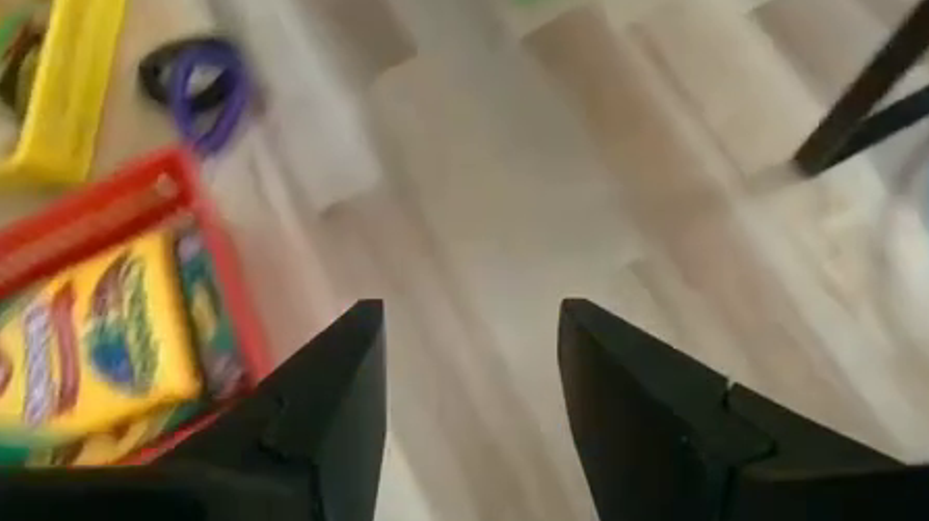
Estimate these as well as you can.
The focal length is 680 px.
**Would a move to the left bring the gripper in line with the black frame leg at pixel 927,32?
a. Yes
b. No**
b

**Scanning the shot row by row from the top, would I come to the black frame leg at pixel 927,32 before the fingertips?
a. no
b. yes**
b

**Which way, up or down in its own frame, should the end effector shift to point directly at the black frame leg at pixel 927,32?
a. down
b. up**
b

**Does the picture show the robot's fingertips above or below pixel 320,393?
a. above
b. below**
a

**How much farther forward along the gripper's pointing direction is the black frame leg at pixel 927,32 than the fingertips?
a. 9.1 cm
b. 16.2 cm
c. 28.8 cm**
a

